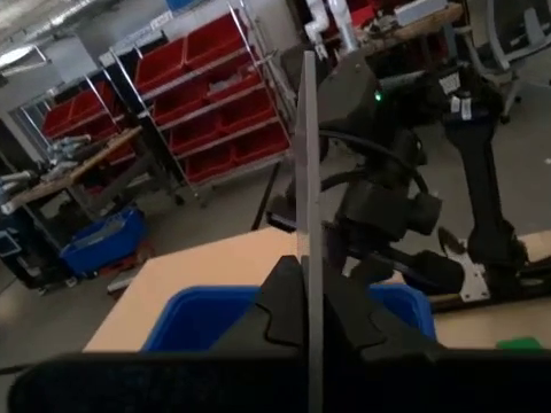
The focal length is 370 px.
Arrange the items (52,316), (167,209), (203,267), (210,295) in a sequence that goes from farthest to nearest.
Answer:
(167,209), (52,316), (203,267), (210,295)

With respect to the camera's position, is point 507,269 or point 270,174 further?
point 270,174

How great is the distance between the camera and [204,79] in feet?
11.627

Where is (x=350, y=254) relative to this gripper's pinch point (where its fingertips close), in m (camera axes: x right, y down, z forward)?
(0.063, 0.026, 0.251)

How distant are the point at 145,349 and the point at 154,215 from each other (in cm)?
383.9

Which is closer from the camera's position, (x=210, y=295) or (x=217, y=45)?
(x=210, y=295)

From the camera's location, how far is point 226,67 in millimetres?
3496

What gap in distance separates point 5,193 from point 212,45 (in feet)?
7.615

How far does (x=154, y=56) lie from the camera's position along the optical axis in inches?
139.13

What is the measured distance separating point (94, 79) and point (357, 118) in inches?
183.18

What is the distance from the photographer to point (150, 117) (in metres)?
3.647

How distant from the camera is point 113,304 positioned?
2.938m

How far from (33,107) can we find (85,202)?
8.955 feet

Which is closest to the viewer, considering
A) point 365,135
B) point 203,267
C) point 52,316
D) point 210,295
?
point 365,135

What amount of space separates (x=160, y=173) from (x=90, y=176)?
72.6 cm

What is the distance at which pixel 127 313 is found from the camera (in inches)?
47.14

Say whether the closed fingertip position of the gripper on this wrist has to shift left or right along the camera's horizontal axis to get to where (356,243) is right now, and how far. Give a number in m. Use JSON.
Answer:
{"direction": "right", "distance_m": 0.066}

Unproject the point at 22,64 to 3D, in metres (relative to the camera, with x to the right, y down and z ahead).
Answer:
(-3.529, -1.976, 5.138)

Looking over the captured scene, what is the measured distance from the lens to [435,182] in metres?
2.582

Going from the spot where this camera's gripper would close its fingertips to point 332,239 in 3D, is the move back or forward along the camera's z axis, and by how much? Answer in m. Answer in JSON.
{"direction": "forward", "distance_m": 0.238}

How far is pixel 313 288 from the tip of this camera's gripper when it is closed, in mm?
29

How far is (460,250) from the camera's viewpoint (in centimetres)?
83.4

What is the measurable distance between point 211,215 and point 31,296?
2060mm

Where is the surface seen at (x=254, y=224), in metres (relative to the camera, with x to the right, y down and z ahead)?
(-0.176, 0.147, 3.066)

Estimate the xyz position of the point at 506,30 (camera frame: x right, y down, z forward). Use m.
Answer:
(1.618, -1.234, 2.583)

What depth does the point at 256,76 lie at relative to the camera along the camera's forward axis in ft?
11.179

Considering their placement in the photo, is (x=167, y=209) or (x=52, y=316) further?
(x=167, y=209)
